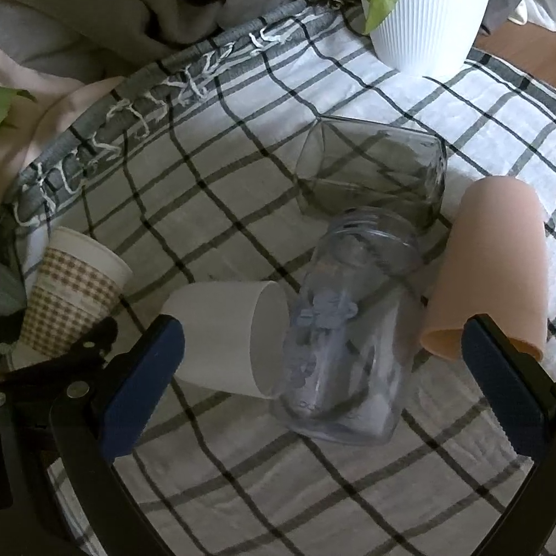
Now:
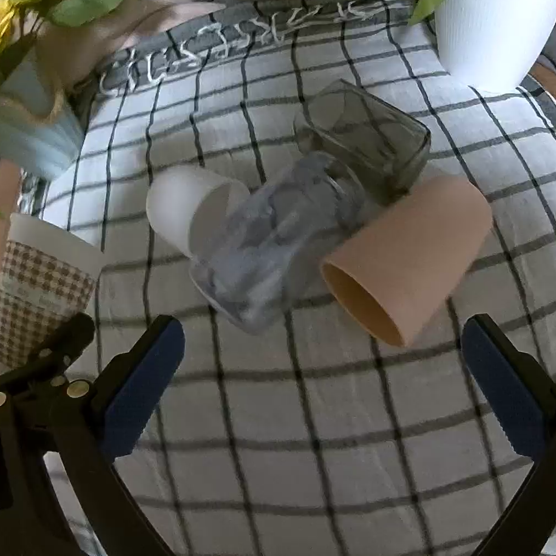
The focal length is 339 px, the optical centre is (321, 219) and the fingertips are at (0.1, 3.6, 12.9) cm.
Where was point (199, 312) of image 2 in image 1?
[287, 442]
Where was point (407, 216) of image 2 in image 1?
[480, 236]
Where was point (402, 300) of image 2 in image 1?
[526, 320]
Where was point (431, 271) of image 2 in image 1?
[534, 277]
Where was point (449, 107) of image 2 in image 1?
[420, 105]
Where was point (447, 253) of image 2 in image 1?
[534, 252]
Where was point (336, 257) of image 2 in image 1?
[441, 319]
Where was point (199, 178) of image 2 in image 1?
[227, 299]
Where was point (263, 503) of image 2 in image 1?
out of view
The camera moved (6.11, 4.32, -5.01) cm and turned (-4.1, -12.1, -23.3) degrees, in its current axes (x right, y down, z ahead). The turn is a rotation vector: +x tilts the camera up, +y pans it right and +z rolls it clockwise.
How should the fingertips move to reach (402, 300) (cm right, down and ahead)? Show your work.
Same point in image 1: (526, 320)
Lens distortion: too large to triangulate
Depth ≈ 16.8 cm
Right of the camera ≈ 4.1 cm
Down from the camera ≈ 4.2 cm
Offset = (right, down, depth) − fingertips = (4.1, 4.2, 16.8) − (0.1, 3.6, 12.9) = (4.0, 0.6, 3.9) cm
Would closing now pinch that exact spot? no
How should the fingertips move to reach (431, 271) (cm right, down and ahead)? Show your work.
Same point in image 1: (534, 277)
Lens distortion: too large to triangulate
Depth ≈ 17.9 cm
Right of the camera ≈ 6.1 cm
Down from the camera ≈ 2.9 cm
Offset = (right, down, depth) − fingertips = (6.1, 2.9, 17.9) − (0.1, 3.6, 12.9) = (6.0, -0.7, 5.0) cm
Would closing now pinch that exact spot? no
